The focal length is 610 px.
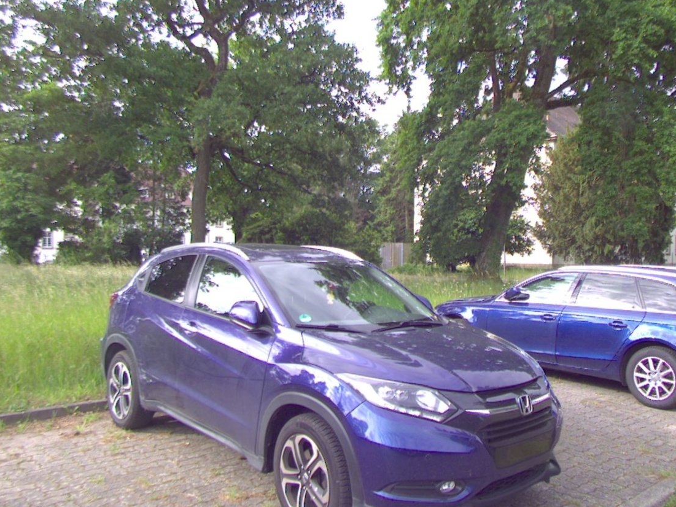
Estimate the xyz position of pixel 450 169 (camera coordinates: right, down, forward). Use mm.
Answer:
(4322, -3089, 23242)

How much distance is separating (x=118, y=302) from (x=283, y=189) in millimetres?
23977

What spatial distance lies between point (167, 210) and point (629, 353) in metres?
40.5

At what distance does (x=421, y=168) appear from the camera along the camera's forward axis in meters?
27.3

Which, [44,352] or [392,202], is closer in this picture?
[44,352]

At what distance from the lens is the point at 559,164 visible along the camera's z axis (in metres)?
42.7

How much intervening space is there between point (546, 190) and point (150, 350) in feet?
136

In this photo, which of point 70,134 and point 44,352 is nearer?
point 44,352

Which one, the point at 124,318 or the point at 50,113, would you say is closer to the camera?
the point at 124,318

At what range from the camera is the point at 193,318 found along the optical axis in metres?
4.41

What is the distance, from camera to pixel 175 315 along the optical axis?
15.2 feet

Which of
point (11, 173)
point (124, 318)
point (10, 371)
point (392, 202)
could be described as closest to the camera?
point (124, 318)

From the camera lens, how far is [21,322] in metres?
6.92

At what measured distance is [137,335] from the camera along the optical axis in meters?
5.04

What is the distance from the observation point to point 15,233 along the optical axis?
4341 cm

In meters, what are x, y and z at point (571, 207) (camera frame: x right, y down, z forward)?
(15.91, -2.99, 41.17)

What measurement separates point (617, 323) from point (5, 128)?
49875 millimetres

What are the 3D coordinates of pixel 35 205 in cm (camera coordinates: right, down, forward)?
(-2033, -312, 4172)

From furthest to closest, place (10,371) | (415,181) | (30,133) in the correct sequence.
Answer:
(30,133) > (415,181) > (10,371)

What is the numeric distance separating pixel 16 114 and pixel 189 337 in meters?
45.3

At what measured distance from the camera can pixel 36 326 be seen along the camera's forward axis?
6.99m

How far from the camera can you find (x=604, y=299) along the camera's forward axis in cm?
731

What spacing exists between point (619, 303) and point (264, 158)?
65.0 ft
